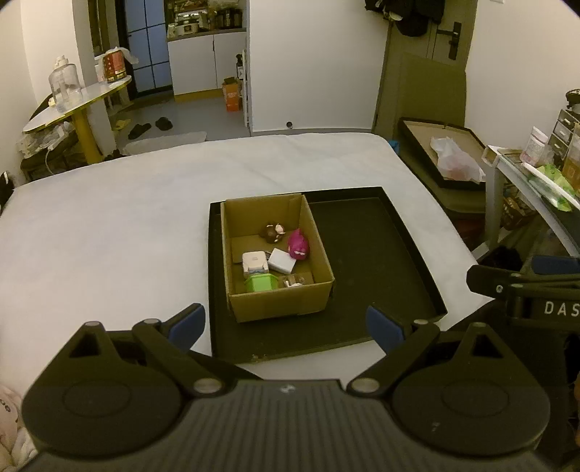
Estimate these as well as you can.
<question>Along the viewing direction, how far away is the green box at <262, 282>? Use mm. Digits only.</question>
<answer>390</answer>
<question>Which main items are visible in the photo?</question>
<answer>Open box of small objects, black mat, tables, jars, door, cabinets</answer>
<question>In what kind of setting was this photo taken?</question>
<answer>The photo shows an indoor room with a large white surface in the middle and a doorway leading to another area with white cabinets.</answer>
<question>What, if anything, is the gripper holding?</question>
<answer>Nothing</answer>
<question>So how far away from us is the spot at pixel <136, 202> in this picture? Use mm. Digits only.</question>
<answer>598</answer>
<question>Please tell me the depth of the white cube at <255, 261> as seen from the camera. Use mm. Digits only.</question>
<answer>424</answer>
